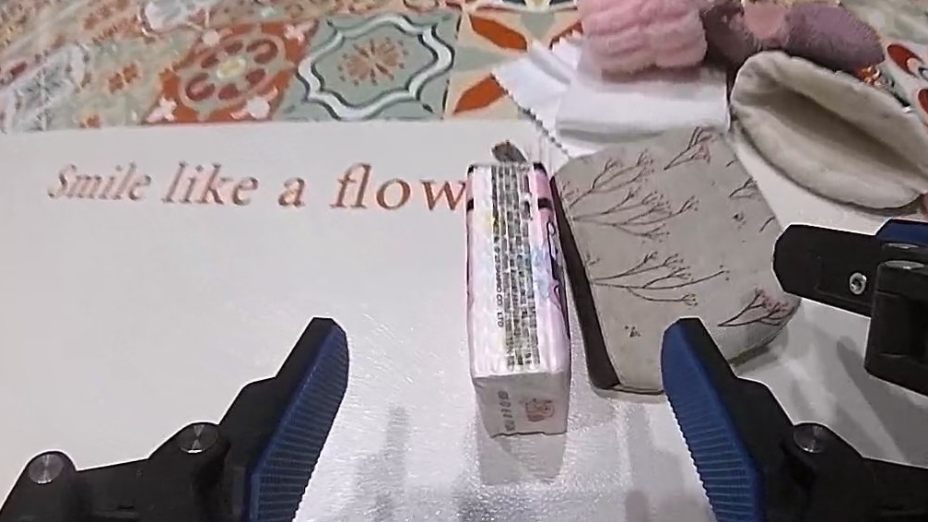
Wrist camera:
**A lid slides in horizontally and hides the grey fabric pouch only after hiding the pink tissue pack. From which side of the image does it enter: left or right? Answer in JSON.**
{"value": "left"}

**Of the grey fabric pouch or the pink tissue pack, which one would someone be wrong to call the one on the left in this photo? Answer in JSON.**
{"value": "the grey fabric pouch"}

